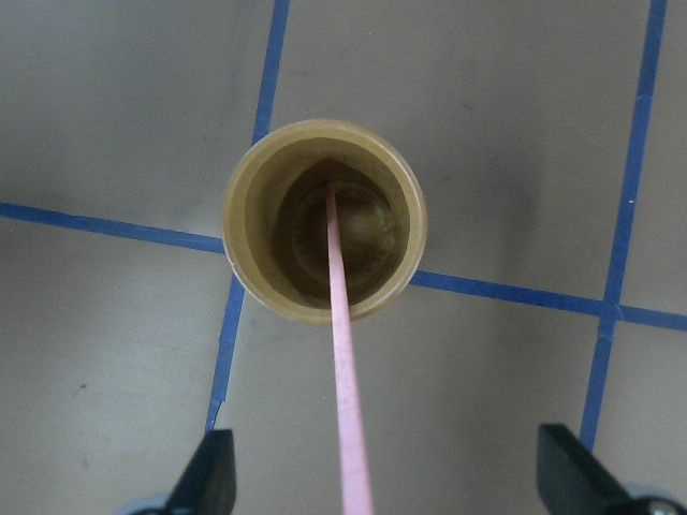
Distance of pixel column 337, row 496 from the lens? ~0.326 m
Q: distance between pixel column 46, row 336 and pixel column 337, row 496? ~0.225 m
Where along the depth axis is pixel column 20, row 158, counting from the camera? ~0.338 m
Give the depth of pixel column 336, row 27 relative to the camera. ~0.325 m
